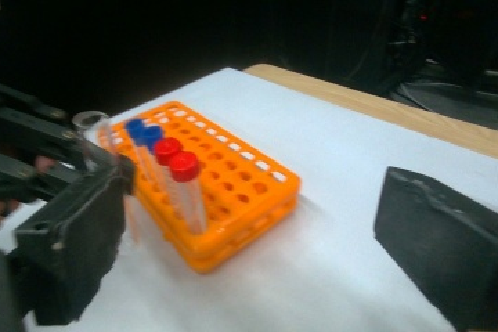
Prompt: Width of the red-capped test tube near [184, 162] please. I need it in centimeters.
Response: 1.7 centimeters

